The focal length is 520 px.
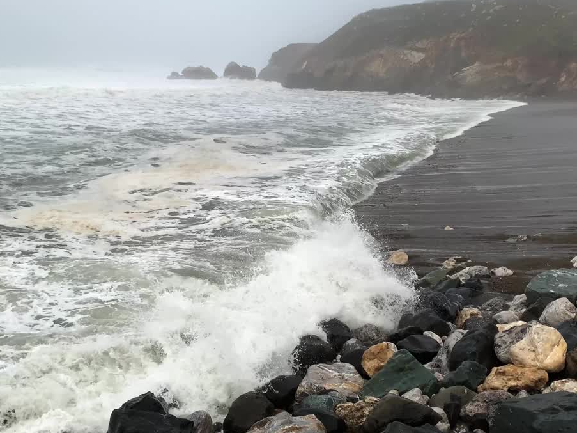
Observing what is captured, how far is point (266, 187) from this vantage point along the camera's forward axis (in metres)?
11.6

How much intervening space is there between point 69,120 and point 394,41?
146 feet

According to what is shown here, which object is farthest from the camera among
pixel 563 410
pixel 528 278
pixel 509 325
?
pixel 528 278

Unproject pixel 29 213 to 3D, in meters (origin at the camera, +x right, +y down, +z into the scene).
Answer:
(-4.68, -0.05, 9.00)

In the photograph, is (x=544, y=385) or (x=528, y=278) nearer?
(x=544, y=385)

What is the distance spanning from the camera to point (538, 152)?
15.3 m

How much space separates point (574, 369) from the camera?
4134 mm

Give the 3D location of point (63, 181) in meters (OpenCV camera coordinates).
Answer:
(-5.19, -0.81, 11.55)

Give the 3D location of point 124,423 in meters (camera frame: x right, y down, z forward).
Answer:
(-1.20, 1.52, 3.71)

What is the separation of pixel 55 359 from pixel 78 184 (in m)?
7.38

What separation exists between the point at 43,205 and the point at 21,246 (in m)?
2.38

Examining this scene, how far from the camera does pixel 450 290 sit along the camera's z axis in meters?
6.43

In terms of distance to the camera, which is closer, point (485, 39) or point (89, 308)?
point (89, 308)

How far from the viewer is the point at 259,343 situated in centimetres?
536

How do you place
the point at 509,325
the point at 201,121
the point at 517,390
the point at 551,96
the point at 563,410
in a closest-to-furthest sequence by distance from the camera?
the point at 563,410 → the point at 517,390 → the point at 509,325 → the point at 201,121 → the point at 551,96

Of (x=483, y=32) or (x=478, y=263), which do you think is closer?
(x=478, y=263)

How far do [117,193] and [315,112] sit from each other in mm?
21872

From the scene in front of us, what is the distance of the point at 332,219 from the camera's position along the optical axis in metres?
9.70

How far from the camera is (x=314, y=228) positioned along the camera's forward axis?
8.97 metres

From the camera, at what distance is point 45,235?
797 centimetres

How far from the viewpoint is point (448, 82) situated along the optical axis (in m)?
48.8

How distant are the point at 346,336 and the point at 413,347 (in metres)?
0.85

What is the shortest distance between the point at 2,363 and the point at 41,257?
2.71m
